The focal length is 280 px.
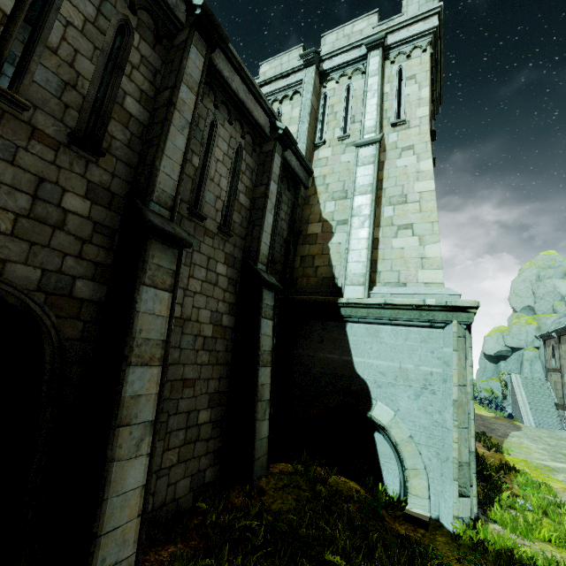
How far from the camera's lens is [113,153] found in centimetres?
464

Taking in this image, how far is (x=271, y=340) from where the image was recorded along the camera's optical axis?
7199 mm

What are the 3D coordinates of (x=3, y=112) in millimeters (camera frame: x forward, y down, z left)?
(3479, -2093, 3440)

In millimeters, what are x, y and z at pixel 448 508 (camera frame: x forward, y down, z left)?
(6020, 4787, -3527)

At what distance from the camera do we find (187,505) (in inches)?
214

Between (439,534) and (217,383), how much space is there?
17.9 ft

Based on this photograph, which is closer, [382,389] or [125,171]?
[125,171]

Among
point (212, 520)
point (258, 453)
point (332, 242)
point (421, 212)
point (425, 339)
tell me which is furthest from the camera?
point (332, 242)

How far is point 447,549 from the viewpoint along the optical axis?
5258 millimetres

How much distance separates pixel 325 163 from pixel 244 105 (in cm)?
433

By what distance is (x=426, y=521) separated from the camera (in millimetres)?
5777

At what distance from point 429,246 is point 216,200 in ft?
19.4

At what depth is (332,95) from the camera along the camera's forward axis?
11.5m

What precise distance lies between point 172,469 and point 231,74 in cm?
868

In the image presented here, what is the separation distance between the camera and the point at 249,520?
4.96 metres

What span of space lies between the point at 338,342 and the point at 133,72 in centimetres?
759

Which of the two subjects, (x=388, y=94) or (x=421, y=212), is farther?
(x=388, y=94)

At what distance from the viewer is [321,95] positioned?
38.6 ft

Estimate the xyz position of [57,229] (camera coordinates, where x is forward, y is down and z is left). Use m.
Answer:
(3.89, -0.73, 3.10)

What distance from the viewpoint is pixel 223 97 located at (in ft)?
22.6

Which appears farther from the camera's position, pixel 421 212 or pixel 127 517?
pixel 421 212

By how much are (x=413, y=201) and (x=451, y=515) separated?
7846 millimetres

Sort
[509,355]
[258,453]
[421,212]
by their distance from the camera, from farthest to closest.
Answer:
[509,355] > [421,212] > [258,453]
